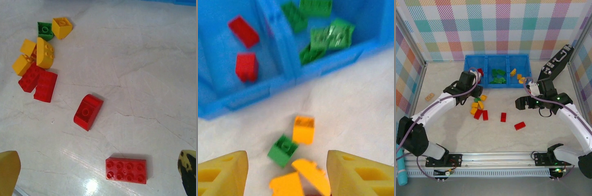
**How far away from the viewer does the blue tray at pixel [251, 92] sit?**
It's about 231 mm away.

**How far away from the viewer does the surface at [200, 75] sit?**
It's about 255 mm away.

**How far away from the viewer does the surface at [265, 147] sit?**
It's about 259 mm away.

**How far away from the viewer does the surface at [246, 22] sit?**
It's about 308 mm away.

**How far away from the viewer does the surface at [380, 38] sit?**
It's about 253 mm away.

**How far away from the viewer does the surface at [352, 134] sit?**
It's about 266 mm away.

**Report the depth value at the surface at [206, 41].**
It's 321 mm away.

